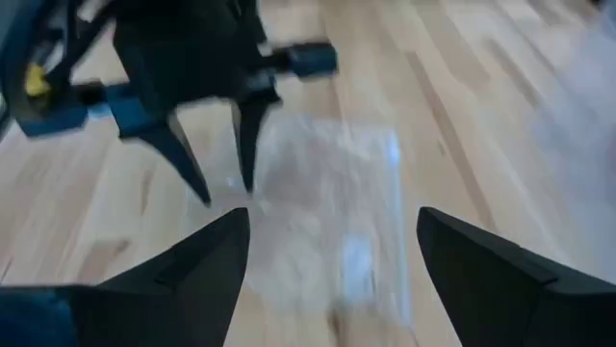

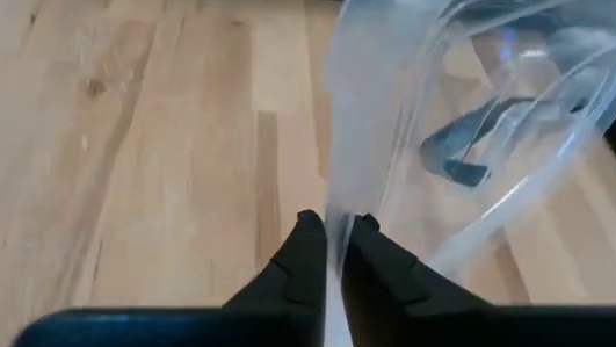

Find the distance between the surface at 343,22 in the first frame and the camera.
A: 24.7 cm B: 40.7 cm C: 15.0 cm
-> B: 40.7 cm
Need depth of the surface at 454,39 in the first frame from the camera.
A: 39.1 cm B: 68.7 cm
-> A: 39.1 cm
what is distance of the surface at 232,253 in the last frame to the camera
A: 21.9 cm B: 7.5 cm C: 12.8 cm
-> A: 21.9 cm
